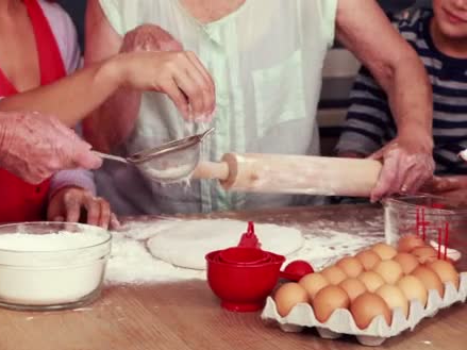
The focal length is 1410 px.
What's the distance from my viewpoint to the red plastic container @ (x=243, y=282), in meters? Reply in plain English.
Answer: The camera is separated from the red plastic container @ (x=243, y=282) by 1.819 meters.
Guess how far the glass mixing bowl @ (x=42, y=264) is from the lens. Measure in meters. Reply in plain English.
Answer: The glass mixing bowl @ (x=42, y=264) is at a depth of 1.817 meters.
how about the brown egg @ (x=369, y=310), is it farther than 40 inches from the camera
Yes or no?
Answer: Yes
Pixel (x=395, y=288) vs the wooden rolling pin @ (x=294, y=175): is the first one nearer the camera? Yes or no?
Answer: Yes
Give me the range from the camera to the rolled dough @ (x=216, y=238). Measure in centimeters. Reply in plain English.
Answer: From where the picture was taken, the rolled dough @ (x=216, y=238) is about 216.5 centimeters away.
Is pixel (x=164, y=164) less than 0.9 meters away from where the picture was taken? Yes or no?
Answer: No
